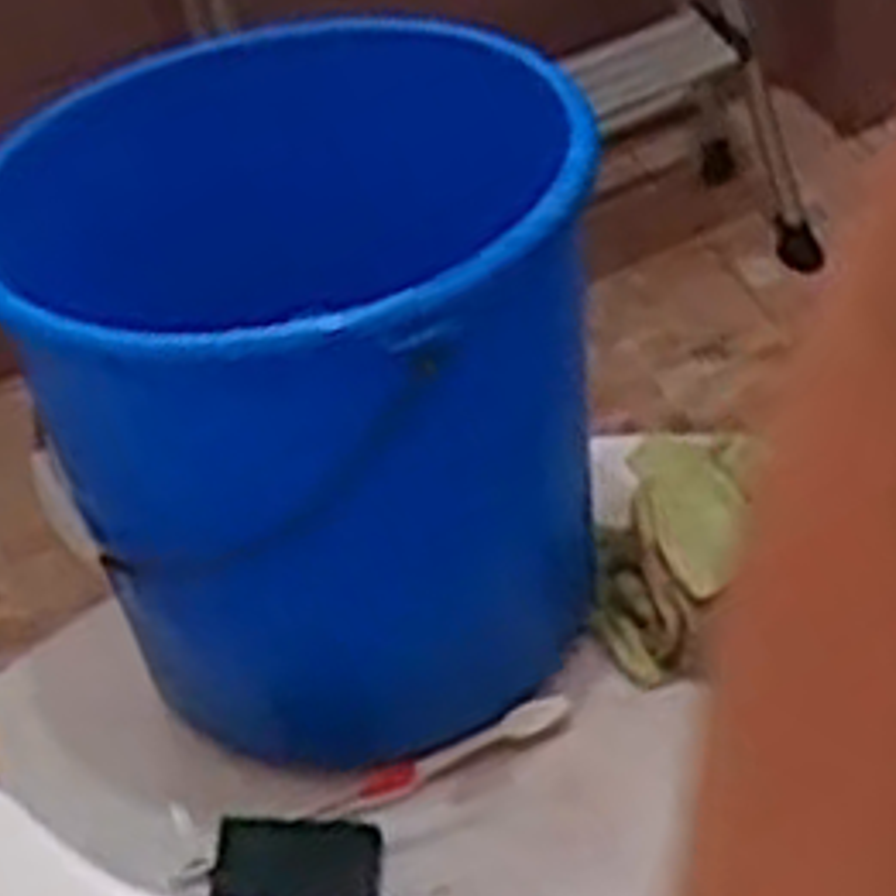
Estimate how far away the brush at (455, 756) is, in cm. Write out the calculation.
Edges: (320, 818), (573, 700)
Actual size parallel to the image plane ≈ 12.2 cm
Size in the image = √((573 − 320)² + (818 − 700)²) = 279 px
Focal length ≈ 2130 px
Distance = focal length × actual size / size in the image = 2130 × 12.2 / 279 = 93.1 cm
